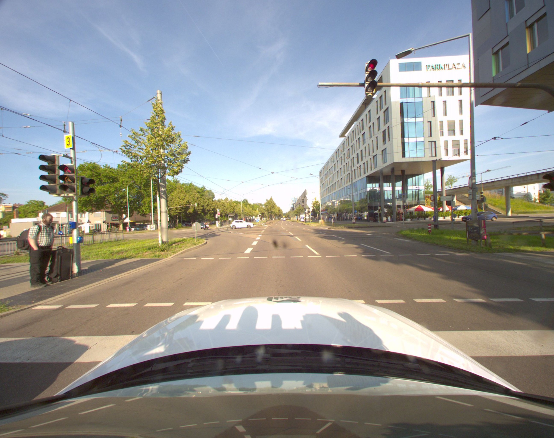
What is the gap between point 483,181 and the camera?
141 feet

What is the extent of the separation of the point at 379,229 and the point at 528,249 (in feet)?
53.0

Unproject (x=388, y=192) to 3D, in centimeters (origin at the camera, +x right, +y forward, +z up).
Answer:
(2512, 4848, 581)

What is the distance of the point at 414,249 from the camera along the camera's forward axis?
9201 millimetres

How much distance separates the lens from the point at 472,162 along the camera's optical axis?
9454 millimetres

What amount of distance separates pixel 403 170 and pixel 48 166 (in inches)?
1959

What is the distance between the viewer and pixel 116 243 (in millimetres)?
15894

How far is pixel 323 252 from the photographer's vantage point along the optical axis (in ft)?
28.9

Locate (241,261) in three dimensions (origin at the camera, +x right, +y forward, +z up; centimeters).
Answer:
(-140, 741, -155)

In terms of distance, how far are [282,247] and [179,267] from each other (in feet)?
16.9

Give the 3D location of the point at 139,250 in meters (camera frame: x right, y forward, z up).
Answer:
(-7.68, 11.23, -1.72)

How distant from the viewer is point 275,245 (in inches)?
446

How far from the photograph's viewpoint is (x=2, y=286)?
500cm

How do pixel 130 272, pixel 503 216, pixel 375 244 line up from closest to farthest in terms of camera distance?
pixel 130 272 → pixel 375 244 → pixel 503 216

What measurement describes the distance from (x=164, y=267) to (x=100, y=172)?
47340 millimetres

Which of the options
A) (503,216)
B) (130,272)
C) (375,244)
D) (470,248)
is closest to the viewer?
(130,272)

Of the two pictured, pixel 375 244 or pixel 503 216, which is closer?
pixel 375 244

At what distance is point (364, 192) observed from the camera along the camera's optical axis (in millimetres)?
49810

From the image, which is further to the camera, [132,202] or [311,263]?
[132,202]

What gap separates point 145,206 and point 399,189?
59141 mm

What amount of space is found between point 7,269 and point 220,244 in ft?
26.2

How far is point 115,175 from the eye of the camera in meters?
44.2

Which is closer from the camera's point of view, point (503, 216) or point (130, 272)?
point (130, 272)
